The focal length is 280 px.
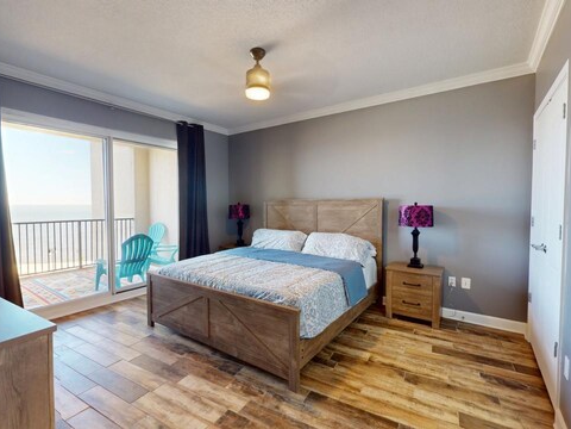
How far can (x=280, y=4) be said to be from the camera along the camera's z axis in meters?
1.87

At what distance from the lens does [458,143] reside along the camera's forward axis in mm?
3144

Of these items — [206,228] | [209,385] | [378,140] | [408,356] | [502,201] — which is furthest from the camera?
[206,228]

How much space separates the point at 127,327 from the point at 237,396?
1.67 metres

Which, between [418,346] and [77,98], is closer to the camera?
[418,346]

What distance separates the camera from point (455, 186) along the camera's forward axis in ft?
10.4

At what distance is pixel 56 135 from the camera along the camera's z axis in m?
3.33

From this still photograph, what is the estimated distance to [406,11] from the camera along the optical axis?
78.7 inches

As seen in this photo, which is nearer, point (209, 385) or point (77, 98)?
point (209, 385)

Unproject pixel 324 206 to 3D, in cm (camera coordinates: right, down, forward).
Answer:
(53, -11, 397)

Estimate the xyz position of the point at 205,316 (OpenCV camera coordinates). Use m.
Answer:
(-0.71, 0.89, 2.46)

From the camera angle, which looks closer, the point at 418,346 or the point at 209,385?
the point at 209,385

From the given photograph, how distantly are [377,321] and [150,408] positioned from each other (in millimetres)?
2318

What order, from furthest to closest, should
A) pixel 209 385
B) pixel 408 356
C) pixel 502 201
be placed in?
pixel 502 201
pixel 408 356
pixel 209 385

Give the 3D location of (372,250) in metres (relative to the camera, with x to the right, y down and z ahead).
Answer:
(1.05, 0.44, 3.47)

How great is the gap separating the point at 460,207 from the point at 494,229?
1.19 feet

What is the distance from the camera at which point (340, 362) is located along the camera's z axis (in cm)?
233

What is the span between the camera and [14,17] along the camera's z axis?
1.94m

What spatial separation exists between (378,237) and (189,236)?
272 centimetres

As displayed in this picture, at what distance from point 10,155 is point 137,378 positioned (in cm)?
337

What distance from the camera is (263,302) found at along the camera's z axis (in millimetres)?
2129

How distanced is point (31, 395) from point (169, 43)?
2448 mm

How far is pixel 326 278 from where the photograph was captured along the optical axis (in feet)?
8.19
